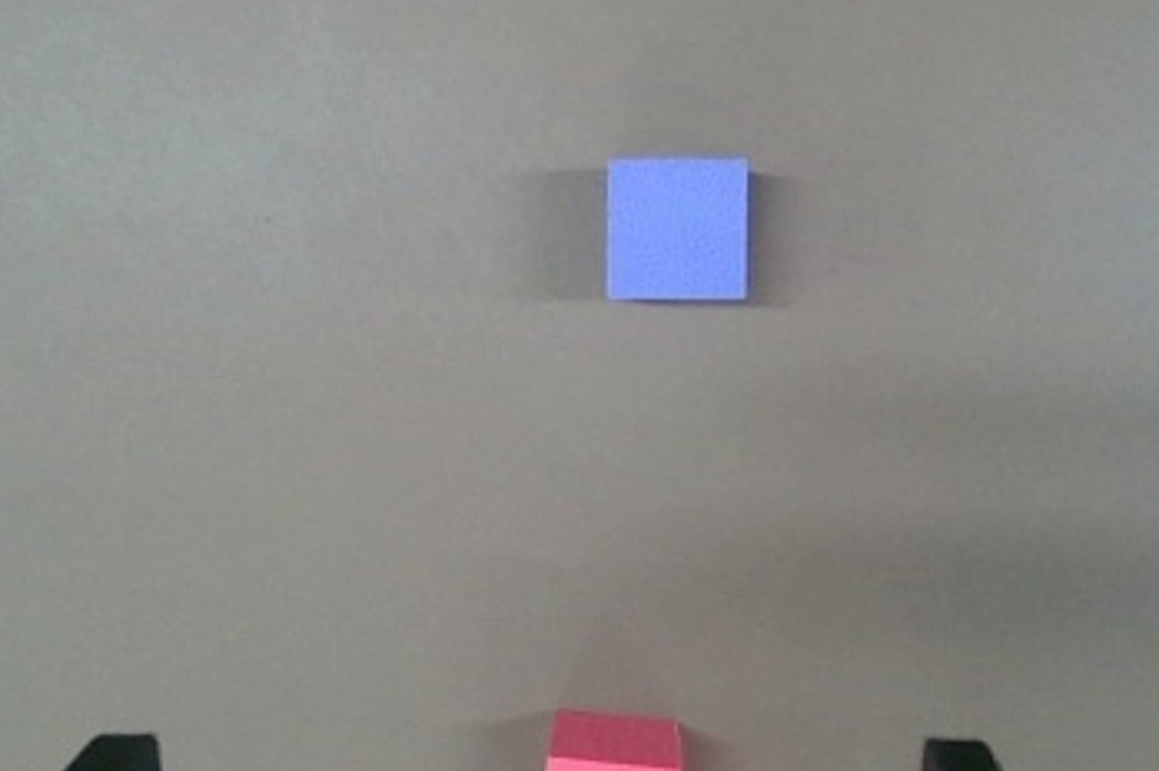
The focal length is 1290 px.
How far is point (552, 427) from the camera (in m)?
0.621
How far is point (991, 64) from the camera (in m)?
0.610
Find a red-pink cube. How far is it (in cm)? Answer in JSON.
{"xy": [616, 769], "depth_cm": 57.2}
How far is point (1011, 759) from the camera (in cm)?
63.0
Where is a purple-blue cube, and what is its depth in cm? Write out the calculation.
Pixel: (682, 211)
Edge pixels: (679, 157), (679, 300)
Size in the image = 300 - 157 = 143 px
Physical size: about 6.1 cm
Distance from the camera = focal length * physical size / size in the image = 1290 * 6.1 / 143 = 55.0 cm
